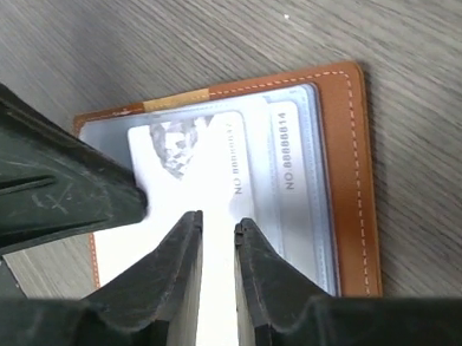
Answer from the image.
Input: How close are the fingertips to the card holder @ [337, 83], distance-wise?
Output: 5.7 cm
